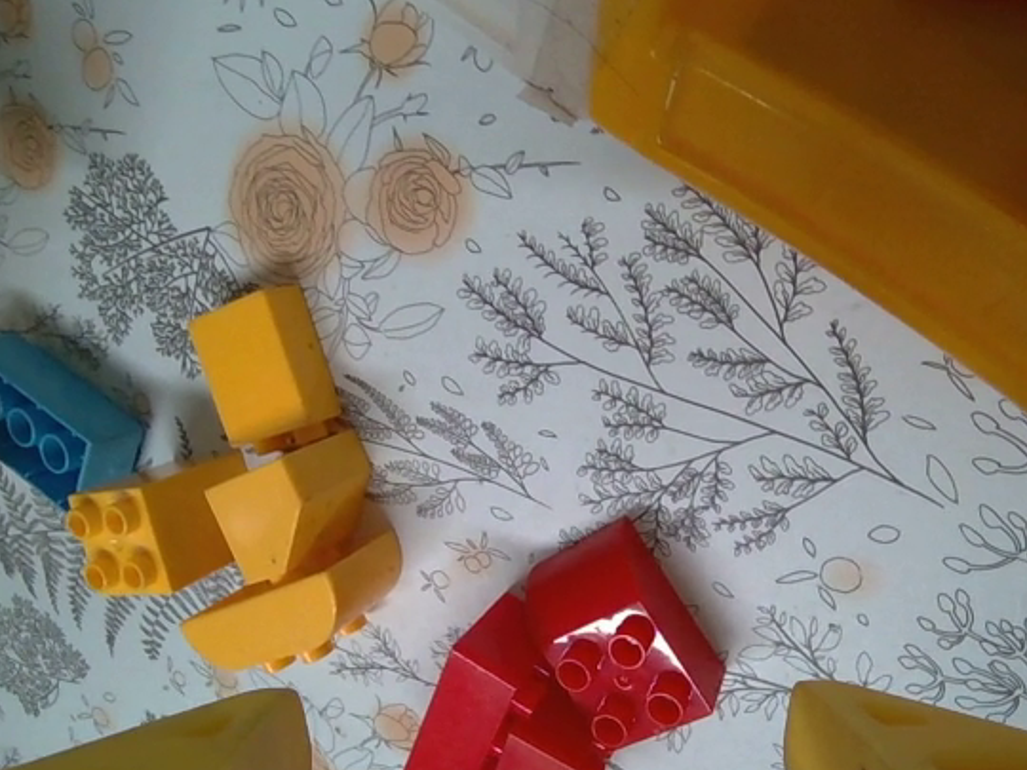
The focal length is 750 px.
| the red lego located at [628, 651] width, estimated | 36 mm |
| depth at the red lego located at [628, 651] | 174 mm |
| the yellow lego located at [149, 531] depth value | 203 mm |
